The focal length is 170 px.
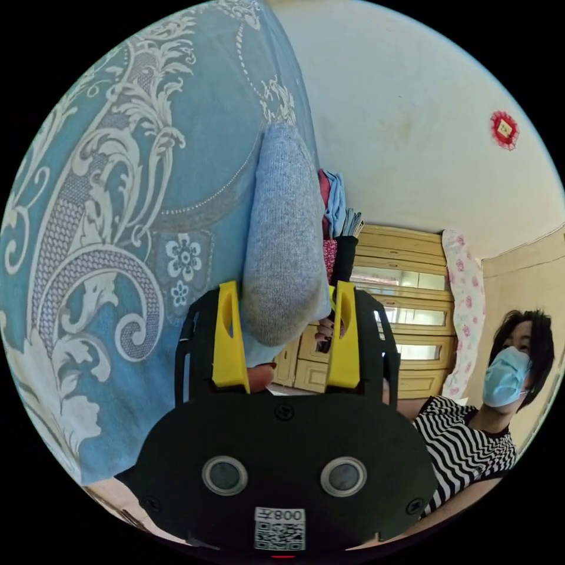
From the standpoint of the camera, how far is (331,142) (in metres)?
0.767

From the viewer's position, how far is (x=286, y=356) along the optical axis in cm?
191.8

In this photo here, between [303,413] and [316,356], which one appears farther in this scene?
[316,356]

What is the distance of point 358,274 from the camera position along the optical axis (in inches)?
69.08

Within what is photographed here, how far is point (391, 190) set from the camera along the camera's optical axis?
1.104 meters

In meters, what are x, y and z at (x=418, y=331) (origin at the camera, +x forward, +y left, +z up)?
(1.503, -1.571, -0.518)

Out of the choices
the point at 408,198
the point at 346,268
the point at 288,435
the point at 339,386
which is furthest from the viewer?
the point at 408,198

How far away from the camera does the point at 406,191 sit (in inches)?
41.16

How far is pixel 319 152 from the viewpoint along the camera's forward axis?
868 millimetres

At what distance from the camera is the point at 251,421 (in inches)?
1.71

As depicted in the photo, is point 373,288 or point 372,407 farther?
point 373,288

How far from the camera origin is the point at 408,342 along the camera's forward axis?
5.008 feet

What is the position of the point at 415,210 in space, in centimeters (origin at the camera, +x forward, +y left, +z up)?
(127.7, -135.6, 78.1)

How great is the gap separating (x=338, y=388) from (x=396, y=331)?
6.640 ft

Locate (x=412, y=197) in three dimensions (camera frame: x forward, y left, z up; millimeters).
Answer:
(1094, -1171, 810)

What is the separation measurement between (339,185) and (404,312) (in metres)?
1.551

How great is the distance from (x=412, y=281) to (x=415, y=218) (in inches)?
28.23

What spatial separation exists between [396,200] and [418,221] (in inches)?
21.11

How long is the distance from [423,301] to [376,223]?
3.581 feet

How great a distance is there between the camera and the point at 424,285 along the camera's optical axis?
4.998 feet

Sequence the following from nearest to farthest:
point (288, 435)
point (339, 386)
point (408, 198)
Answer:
point (288, 435) → point (339, 386) → point (408, 198)

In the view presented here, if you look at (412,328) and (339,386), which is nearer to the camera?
(339,386)

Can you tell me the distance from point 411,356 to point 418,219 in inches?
62.29
